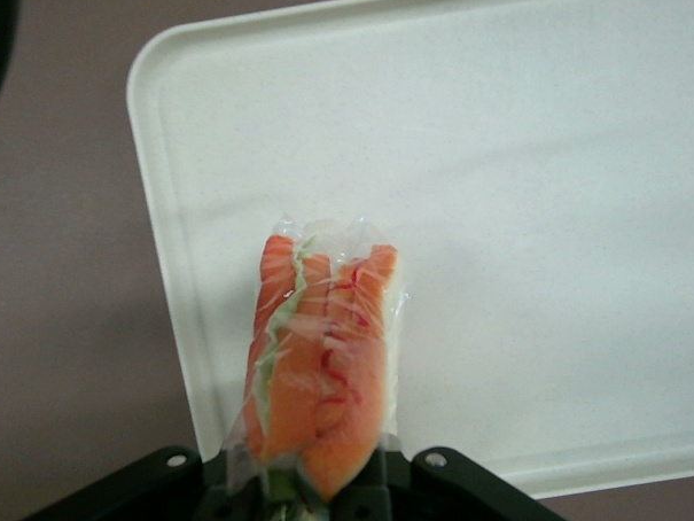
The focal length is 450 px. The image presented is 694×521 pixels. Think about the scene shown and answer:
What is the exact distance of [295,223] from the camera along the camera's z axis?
232 mm

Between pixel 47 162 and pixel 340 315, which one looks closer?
pixel 340 315

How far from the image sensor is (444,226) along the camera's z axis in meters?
0.23

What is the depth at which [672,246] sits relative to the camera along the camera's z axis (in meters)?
0.23

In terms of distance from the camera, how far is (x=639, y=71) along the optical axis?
0.730 feet

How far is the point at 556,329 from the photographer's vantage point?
23.6 centimetres

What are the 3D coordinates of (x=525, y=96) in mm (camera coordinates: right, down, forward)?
(91, -83, 225)

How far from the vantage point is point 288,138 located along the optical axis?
22.9 cm

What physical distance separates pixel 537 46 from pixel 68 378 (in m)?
0.30

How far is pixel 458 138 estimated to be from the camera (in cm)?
22.7

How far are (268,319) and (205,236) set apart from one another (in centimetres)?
11.1

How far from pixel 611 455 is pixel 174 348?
24.9 cm

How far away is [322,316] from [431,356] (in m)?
0.12

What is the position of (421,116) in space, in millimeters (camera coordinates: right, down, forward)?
(38, -73, 227)

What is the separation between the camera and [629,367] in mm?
237

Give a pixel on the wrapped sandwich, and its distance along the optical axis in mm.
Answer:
(319, 360), 120 mm

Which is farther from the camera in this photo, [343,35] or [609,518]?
[609,518]
